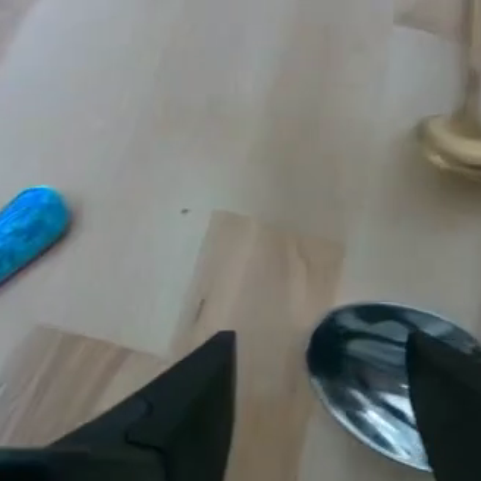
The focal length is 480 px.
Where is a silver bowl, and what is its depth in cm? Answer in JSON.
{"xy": [377, 377], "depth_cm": 12.1}
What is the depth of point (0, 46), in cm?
16.8
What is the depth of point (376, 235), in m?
0.152
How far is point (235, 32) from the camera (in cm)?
17.5
